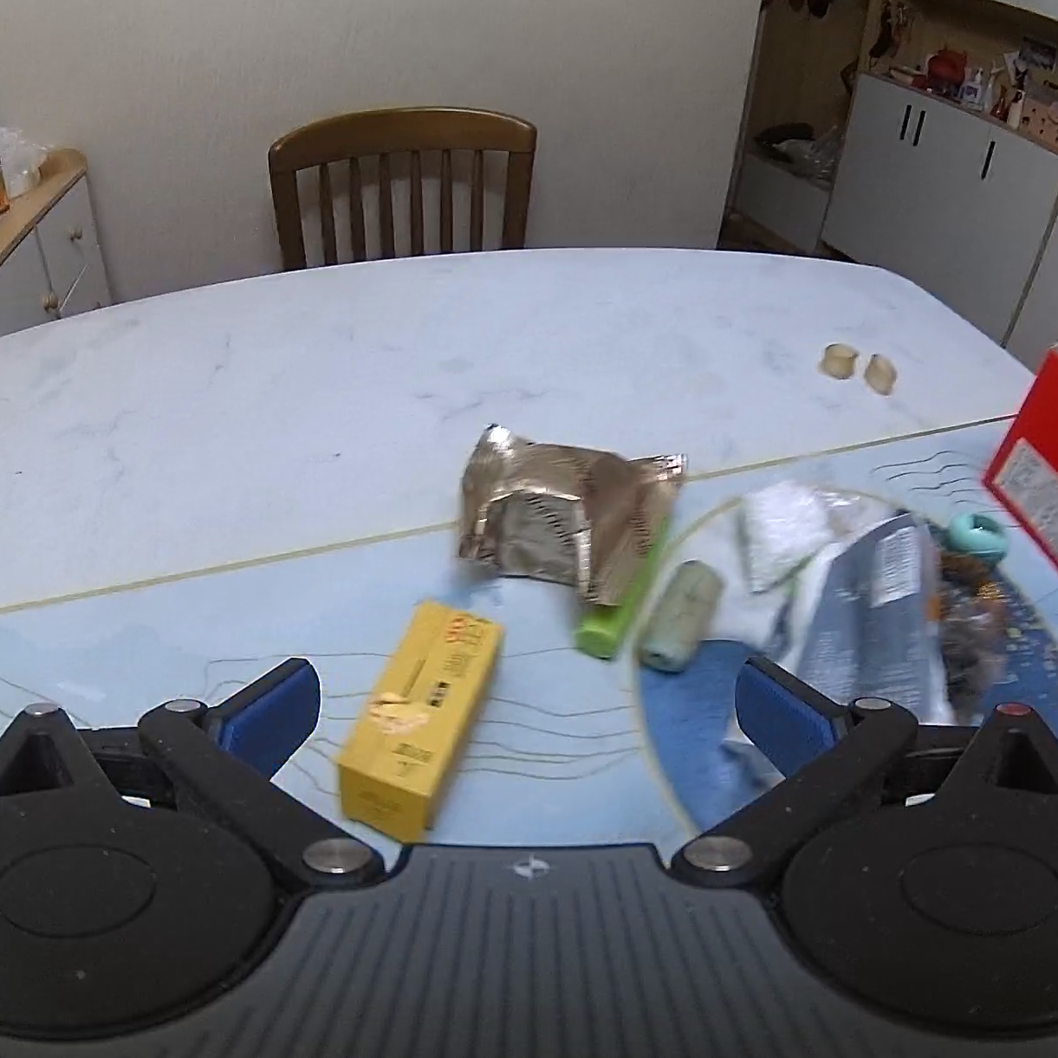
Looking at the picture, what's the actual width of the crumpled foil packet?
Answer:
5.8 cm
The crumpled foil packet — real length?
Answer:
8.3 cm
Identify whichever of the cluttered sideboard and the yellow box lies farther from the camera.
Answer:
The cluttered sideboard
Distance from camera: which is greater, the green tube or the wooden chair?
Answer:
The wooden chair
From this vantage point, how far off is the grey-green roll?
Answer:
25.0 cm
